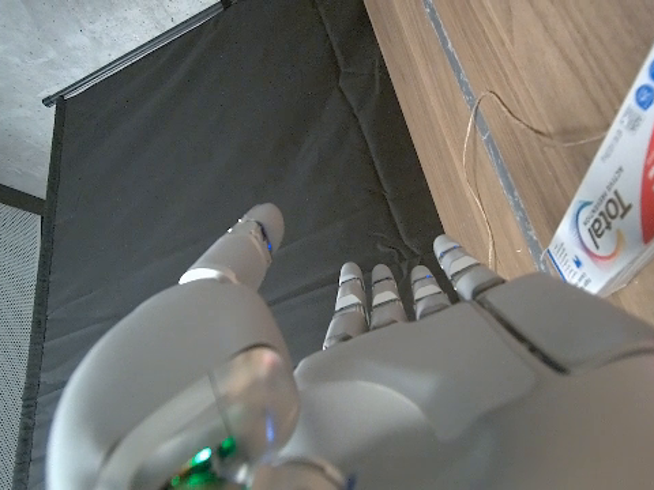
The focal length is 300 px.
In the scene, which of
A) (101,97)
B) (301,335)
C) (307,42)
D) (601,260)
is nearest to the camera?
(601,260)

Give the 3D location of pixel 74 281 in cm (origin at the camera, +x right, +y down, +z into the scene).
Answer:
(-53.8, 7.2, 67.9)

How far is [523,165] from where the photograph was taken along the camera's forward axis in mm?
220

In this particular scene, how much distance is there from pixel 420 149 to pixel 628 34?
412mm

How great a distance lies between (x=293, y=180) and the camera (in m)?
0.604

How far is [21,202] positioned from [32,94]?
523mm

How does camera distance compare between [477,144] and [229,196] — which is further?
[229,196]

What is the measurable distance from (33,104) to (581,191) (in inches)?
58.22

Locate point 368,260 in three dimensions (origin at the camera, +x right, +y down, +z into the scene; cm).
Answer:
(7.2, 2.5, 51.5)

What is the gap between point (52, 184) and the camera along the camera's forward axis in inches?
31.35

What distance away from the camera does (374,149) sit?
0.580 metres

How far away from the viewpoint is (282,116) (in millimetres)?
665

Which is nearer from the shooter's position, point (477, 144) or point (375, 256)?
point (477, 144)

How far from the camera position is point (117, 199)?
72.0cm

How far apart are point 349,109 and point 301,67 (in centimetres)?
16.8

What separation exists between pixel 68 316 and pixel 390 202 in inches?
26.94

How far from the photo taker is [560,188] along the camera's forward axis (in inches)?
7.29

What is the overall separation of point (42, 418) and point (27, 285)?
899 millimetres

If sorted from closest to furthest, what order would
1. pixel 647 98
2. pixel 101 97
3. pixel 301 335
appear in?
pixel 647 98 < pixel 301 335 < pixel 101 97

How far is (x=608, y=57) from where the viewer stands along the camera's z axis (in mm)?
130

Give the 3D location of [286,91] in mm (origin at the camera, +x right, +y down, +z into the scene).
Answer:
(-87, -310, 682)

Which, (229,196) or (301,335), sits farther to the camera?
(229,196)

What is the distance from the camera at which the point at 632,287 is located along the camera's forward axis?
150mm
